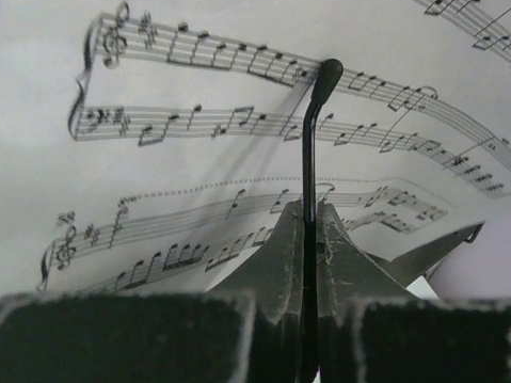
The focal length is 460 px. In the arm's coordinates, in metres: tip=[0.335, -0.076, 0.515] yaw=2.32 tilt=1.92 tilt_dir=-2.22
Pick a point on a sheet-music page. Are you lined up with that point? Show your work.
Sheet-music page: pixel (495, 8)
Spot straight below the gripper: (313, 214)
Offset right in the picture ≈ 0.018 m
Offset up in the picture ≈ 0.003 m
Picture right, in the arm's axes = (cos(yaw), sin(yaw)) = (cos(2.32), sin(2.32)) = (-0.681, 0.732)
Picture up, in the arm's axes = (-sin(yaw), cos(yaw)) = (-0.732, -0.681)
Move = offset right × picture right + offset up × picture up = 0.018 × (-0.681, 0.732) + 0.003 × (-0.732, -0.681) = (-0.014, 0.011) m
New position = tip + move = (0.335, -0.076) + (-0.014, 0.011) = (0.321, -0.065) m
Distance to move = √((-0.014)² + 0.011²) = 0.018 m
Lined up (within 0.02 m)? 0.018 < 0.02, so yes
